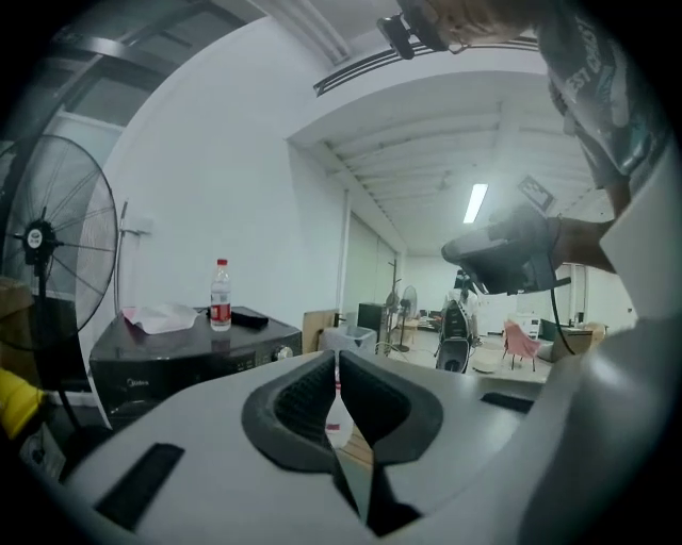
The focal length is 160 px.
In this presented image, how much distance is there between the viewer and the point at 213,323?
0.41m

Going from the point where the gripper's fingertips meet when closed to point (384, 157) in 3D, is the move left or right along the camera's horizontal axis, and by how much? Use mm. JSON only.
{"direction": "right", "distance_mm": 555}

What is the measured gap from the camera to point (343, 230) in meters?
2.11

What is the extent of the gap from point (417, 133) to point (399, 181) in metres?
0.86

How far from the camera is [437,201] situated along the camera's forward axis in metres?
2.35

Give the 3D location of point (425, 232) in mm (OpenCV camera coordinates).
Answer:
(2229, -1036, 3712)

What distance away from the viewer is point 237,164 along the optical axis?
0.92 metres

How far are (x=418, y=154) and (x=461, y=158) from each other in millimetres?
523

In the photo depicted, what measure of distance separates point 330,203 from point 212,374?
194.3cm

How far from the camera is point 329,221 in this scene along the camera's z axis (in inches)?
73.96

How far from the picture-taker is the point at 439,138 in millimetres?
1198

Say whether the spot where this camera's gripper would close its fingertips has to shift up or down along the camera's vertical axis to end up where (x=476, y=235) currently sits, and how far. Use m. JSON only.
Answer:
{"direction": "up", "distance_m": 0.099}

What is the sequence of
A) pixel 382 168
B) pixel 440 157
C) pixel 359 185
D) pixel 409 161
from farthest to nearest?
pixel 359 185, pixel 382 168, pixel 409 161, pixel 440 157

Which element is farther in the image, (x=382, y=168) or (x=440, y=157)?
(x=382, y=168)

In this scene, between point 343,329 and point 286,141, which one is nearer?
point 286,141

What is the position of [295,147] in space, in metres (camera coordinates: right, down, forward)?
(-0.421, -1.266, 1.342)

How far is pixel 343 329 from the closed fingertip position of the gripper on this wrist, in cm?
192.1

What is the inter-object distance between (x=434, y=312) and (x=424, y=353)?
176.2 cm

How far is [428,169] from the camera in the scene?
1.70 m

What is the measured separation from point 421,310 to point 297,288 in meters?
4.28

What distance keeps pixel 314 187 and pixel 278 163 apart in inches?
19.37

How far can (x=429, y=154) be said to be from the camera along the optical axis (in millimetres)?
1453

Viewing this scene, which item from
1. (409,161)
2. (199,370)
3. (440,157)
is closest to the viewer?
(199,370)

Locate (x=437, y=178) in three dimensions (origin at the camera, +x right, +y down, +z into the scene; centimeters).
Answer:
(136.9, -131.0, 181.1)

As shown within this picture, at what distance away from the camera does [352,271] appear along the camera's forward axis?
105.26 inches

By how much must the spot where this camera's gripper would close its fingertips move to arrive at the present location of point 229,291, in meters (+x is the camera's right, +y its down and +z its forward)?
(-0.349, 0.003, 0.341)
